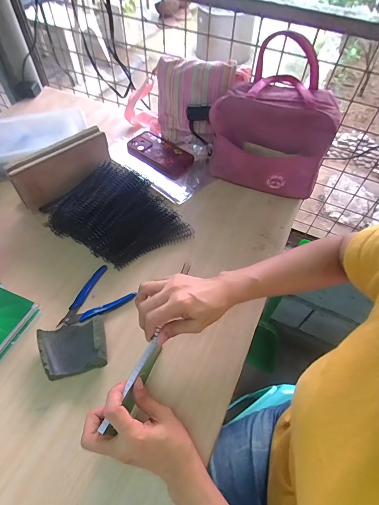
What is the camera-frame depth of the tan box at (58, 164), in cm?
60.9
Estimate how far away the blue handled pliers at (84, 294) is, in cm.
49.6
